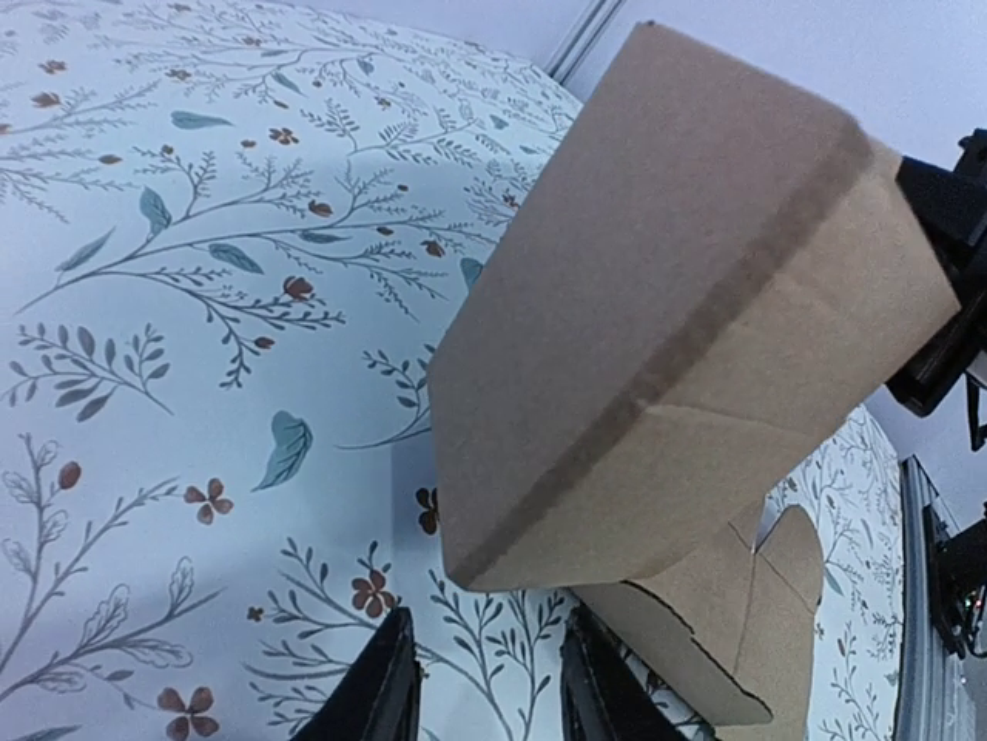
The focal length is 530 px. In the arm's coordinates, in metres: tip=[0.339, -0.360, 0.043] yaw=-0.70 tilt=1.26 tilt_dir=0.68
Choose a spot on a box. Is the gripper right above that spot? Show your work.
Box: pixel (677, 309)
Where the gripper would land: (406, 667)
Offset right in the picture ~ -0.009 m (measured parallel to the ground, though from here the point appears right of the landing spot)
Offset up in the picture ~ 0.024 m
Picture right, in the arm's axes = (cos(yaw), sin(yaw)) = (cos(-0.70), sin(-0.70)) = (0.765, -0.644)
Picture up, in the arm's axes = (-sin(yaw), cos(yaw)) = (0.644, 0.765)
Move = offset right * picture right + offset up * picture up = -0.009 * (0.765, -0.644) + 0.024 * (0.644, 0.765) = (0.009, 0.024) m
New position = tip + move = (0.339, -0.360) + (0.009, 0.024) = (0.348, -0.336) m
Length of the move = sqrt(0.009**2 + 0.024**2) = 0.026 m
Lined up (within 0.02 m)? 0.026 >= 0.02, so no
